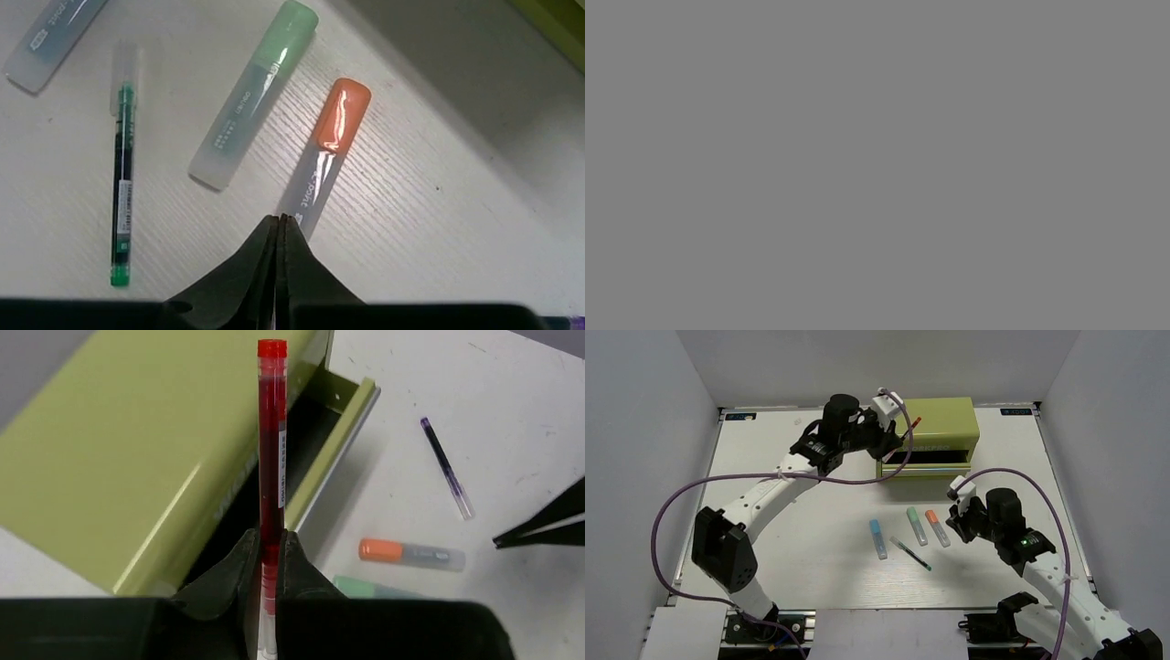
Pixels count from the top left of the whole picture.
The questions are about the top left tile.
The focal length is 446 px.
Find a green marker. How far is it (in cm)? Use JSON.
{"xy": [253, 93], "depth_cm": 25.1}
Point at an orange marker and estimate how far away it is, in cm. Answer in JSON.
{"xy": [326, 153], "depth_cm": 25.1}
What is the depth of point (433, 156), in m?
0.27
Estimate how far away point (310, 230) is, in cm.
25.5
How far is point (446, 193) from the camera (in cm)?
26.7
